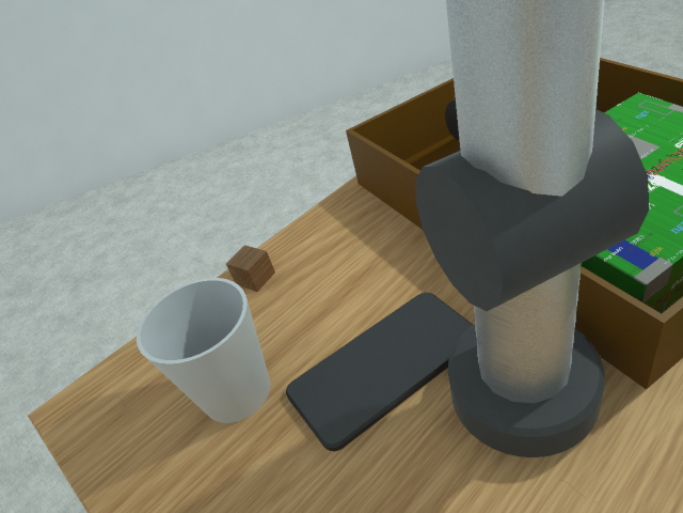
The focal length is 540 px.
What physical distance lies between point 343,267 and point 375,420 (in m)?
0.188

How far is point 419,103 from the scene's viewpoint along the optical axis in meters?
0.652

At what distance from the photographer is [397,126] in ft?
2.139

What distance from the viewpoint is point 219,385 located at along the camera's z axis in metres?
0.404

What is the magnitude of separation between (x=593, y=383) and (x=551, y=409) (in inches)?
1.46

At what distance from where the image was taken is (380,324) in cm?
47.9

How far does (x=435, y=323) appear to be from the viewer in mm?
465

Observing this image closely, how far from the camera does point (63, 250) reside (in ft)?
7.629

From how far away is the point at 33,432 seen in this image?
1618 mm

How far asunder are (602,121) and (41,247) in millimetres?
2547

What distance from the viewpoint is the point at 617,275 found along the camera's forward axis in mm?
394

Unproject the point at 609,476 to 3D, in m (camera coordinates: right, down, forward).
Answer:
(0.178, 0.146, 0.345)

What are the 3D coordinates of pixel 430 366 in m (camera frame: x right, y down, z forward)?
(0.073, 0.089, 0.433)

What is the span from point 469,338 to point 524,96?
0.769 ft

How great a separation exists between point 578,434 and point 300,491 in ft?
0.654

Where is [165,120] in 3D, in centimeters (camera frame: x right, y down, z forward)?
(-83.3, -65.0, 262.2)

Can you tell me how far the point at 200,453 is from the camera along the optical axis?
432mm
